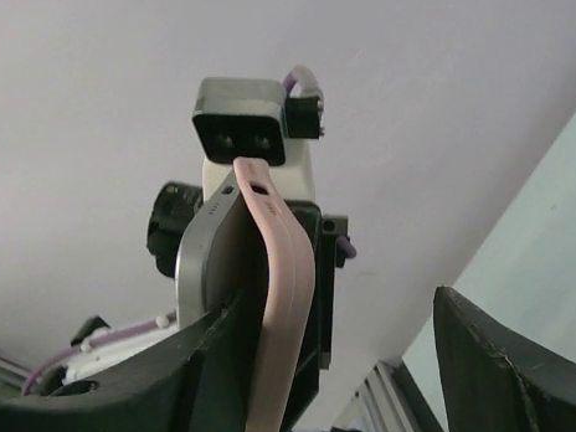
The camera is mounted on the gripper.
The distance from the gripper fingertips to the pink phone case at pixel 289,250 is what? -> That's about 1.1 inches.
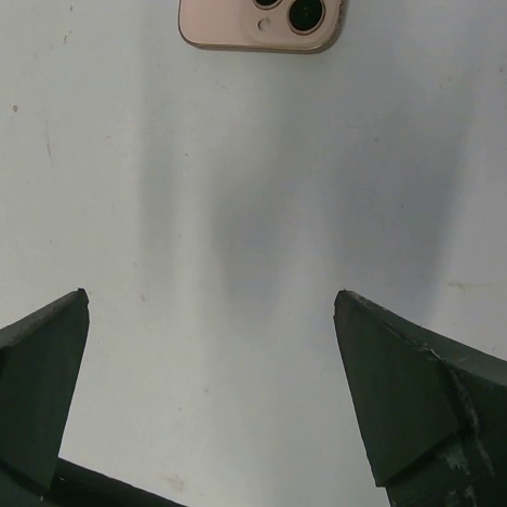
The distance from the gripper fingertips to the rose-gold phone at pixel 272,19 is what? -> That's about 4.7 inches.
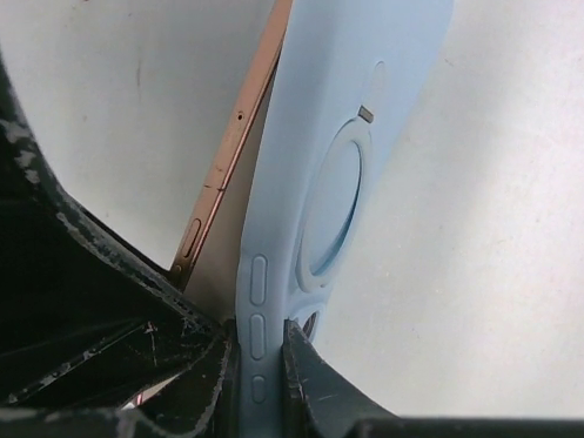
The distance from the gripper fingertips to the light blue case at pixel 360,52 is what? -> That's about 3.4 inches.
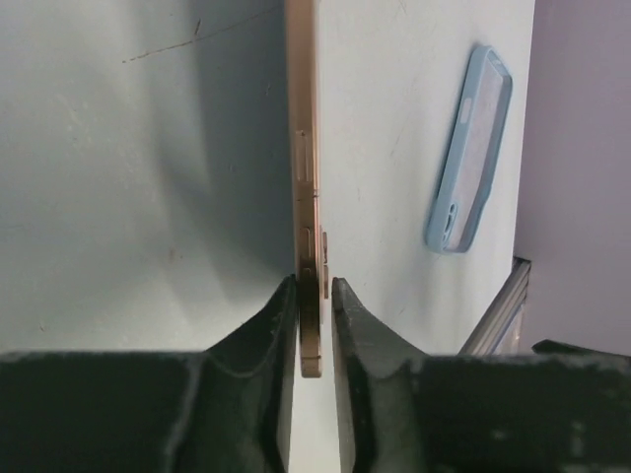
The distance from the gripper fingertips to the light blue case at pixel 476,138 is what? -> That's about 10.4 inches.
